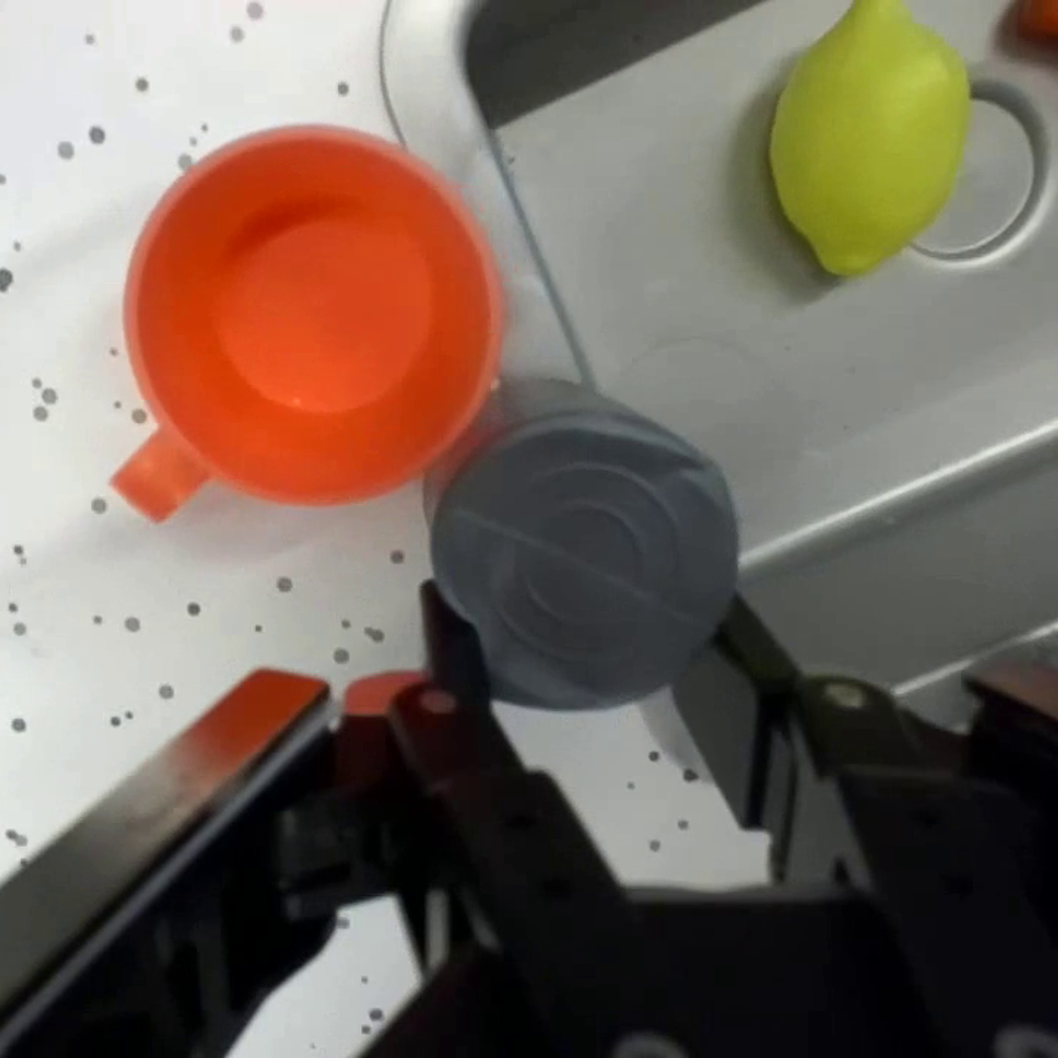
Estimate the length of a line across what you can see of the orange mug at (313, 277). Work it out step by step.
True size ≈ 5.7 cm
Endpoints: (313, 128), (313, 504)
Size in pixels = 504 − 128 = 376 px
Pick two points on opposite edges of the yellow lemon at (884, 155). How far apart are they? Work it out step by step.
True size ≈ 4.5 cm
Endpoints: (793, 67), (941, 210)
Size in pixels = √((941 − 793)² + (210 − 67)²) = 206 px
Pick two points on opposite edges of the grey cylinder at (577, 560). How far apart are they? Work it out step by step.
True size ≈ 4.2 cm
Endpoints: (450, 471), (701, 646)
Size in pixels = √((701 − 450)² + (646 − 471)²) = 306 px
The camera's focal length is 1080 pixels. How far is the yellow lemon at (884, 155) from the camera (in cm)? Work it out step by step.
Distance = focal length × true size ÷ size in pixels = 1080 × 4.5 ÷ 206 = 23.6 cm
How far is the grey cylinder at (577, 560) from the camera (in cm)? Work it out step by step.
Distance = focal length × true size ÷ size in pixels = 1080 × 4.2 ÷ 306 = 14.8 cm
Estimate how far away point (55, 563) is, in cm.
21.7
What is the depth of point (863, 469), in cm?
28.1
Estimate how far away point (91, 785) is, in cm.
22.8
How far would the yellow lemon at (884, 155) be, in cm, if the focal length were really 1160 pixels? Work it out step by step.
Distance = focal length × true size ÷ size in pixels = 1160 × 4.5 ÷ 206 = 25.3 cm
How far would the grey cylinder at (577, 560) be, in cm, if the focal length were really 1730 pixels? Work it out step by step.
Distance = focal length × true size ÷ size in pixels = 1730 × 4.2 ÷ 306 = 23.7 cm
